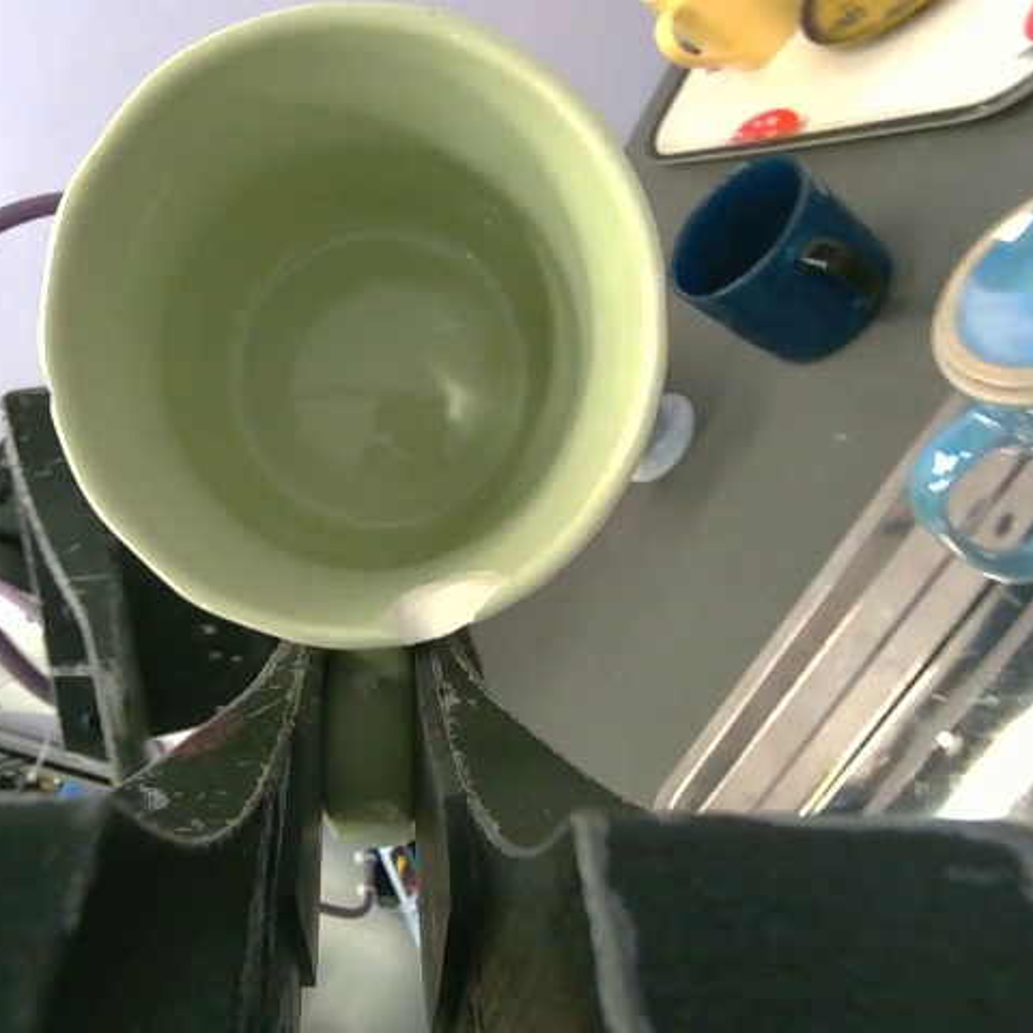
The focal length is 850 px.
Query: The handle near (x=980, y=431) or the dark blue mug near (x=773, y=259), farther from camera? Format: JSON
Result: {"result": "dark blue mug"}
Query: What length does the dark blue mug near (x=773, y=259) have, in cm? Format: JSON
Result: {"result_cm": 11.7}
